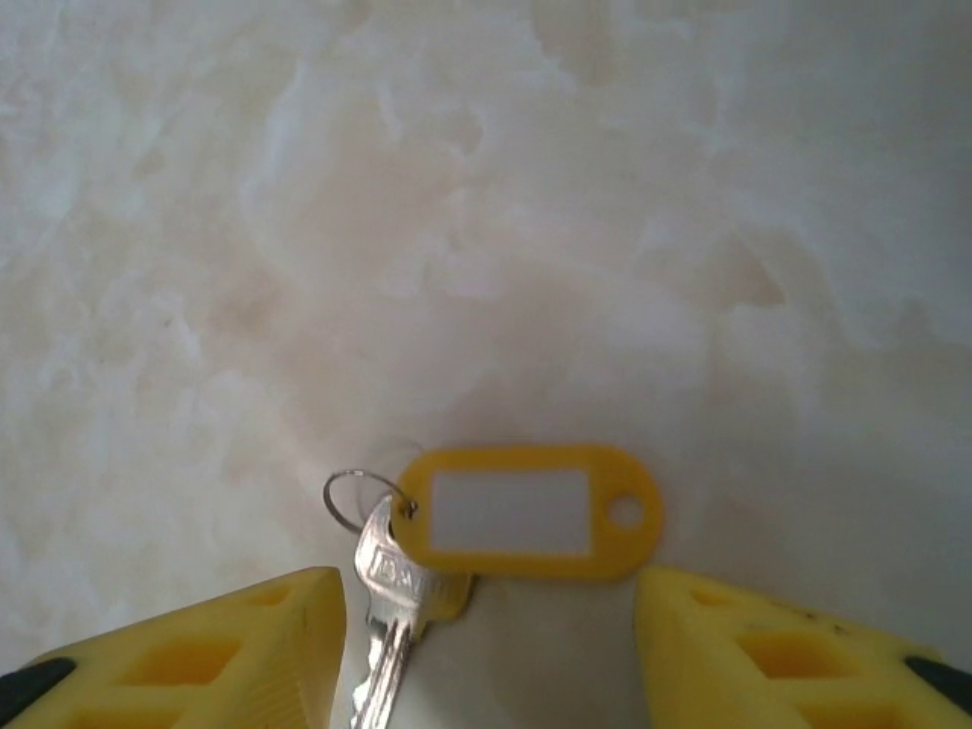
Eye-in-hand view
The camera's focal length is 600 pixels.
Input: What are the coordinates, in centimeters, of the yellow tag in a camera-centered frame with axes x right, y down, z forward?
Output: (1.4, 2.5, 10.4)
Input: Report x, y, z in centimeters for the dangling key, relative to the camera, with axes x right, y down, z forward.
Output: (-1.4, 4.3, 11.3)
